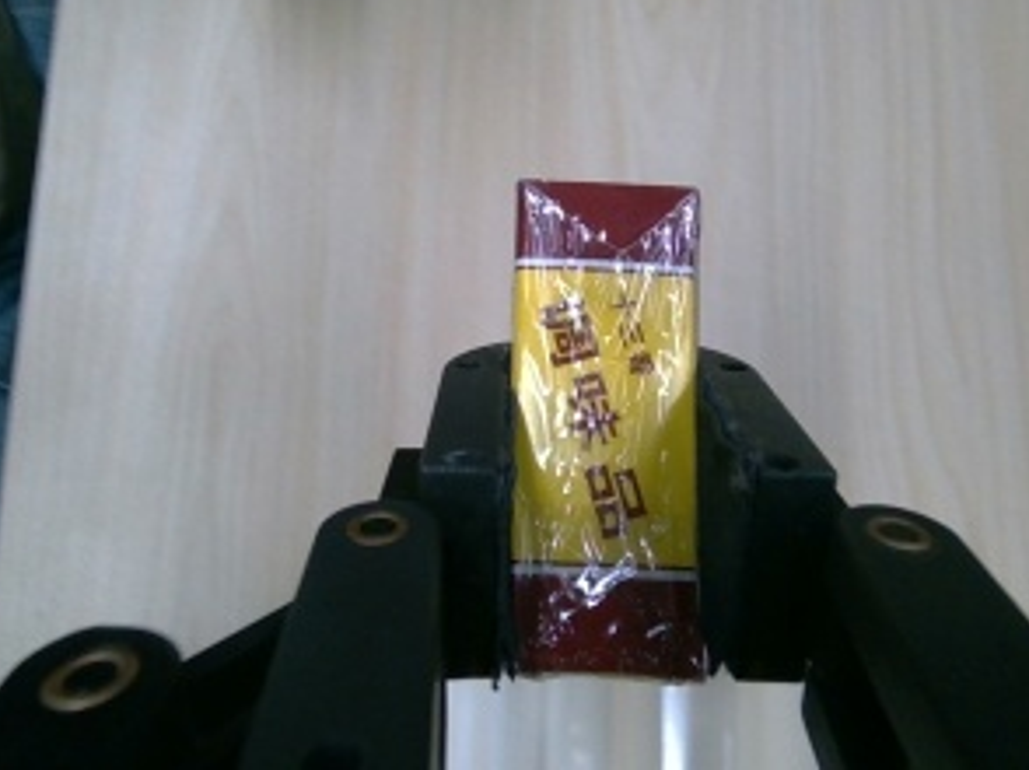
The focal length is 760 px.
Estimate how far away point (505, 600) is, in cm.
7.9
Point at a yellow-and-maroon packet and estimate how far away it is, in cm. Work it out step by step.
Position in the image: (607, 456)
Edges: (607, 187), (607, 673)
Apparent size = 673 - 187 = 486 px
Actual size ≈ 5.6 cm
Depth = focal length * actual size / apparent size = 760 * 5.6 / 486 = 8.8 cm
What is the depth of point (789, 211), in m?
0.32
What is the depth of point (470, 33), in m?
0.31
